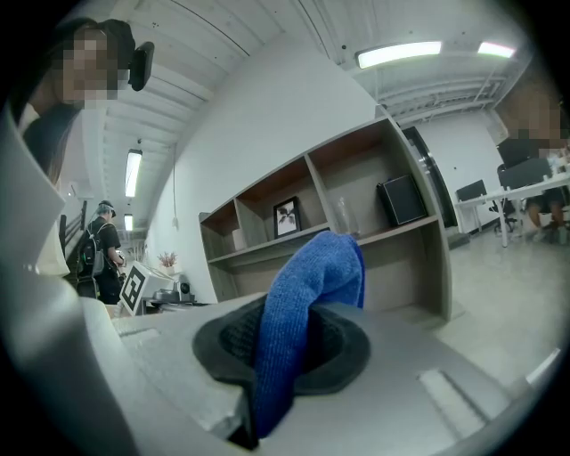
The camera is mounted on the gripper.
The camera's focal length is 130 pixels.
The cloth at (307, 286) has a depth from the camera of 0.083 m.
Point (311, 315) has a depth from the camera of 0.084 m.
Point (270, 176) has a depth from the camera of 0.430 m.
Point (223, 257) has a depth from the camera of 0.549 m.
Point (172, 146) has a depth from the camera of 1.574 m.
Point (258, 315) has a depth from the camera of 0.078 m.
